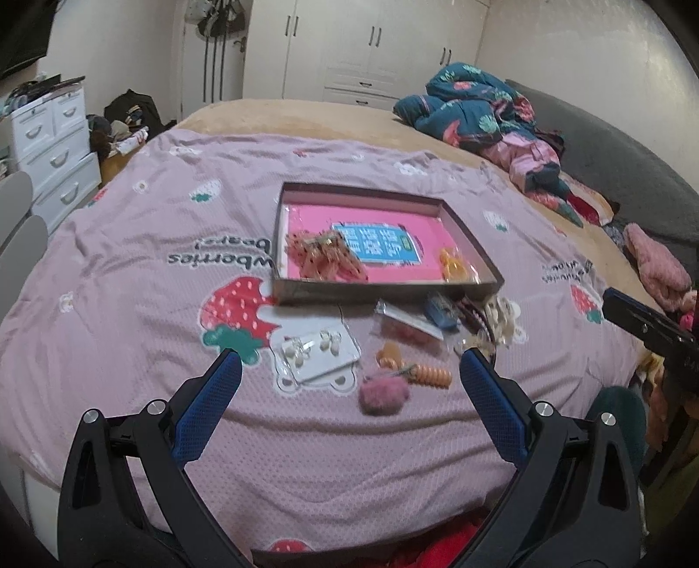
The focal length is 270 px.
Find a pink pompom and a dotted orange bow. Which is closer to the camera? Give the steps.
Pink pompom: at (385, 395), depth ≈ 20.0 cm
Dotted orange bow: at (323, 258), depth ≈ 31.2 cm
Comparison: 20.0 < 31.2
Closer: pink pompom
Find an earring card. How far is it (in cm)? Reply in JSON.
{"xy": [316, 349], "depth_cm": 24.0}
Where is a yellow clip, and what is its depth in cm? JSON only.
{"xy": [452, 263], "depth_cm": 37.0}
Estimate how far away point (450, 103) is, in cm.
109.2
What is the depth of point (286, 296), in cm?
27.6
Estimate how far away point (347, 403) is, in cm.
21.5
